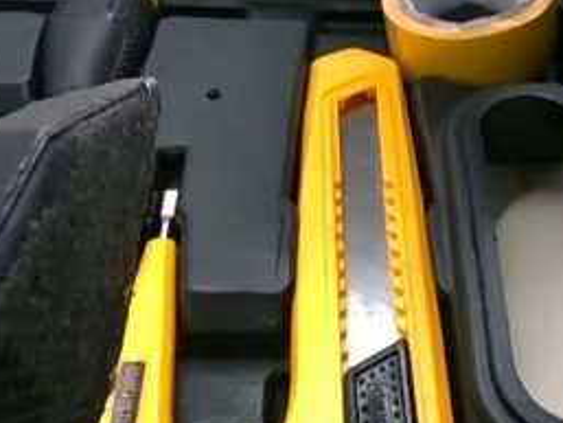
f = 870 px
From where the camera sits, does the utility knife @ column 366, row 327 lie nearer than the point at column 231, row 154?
yes

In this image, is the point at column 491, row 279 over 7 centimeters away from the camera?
yes

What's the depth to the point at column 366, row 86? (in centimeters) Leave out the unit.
21.6

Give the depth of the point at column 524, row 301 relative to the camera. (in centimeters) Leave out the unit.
19.3

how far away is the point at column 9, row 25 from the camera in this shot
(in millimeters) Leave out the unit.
237

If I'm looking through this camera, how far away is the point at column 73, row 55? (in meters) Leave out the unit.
0.219

